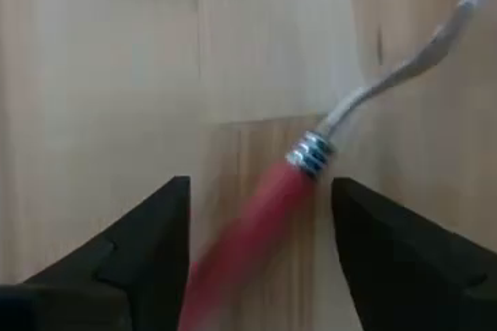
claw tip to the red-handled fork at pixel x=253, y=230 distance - 1 cm
